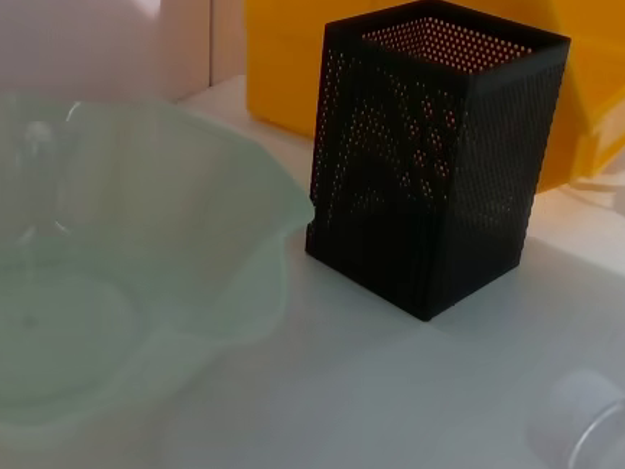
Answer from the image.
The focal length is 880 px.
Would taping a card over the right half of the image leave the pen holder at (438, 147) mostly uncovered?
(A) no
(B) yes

(A) no

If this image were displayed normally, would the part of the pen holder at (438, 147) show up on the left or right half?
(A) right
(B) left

(A) right

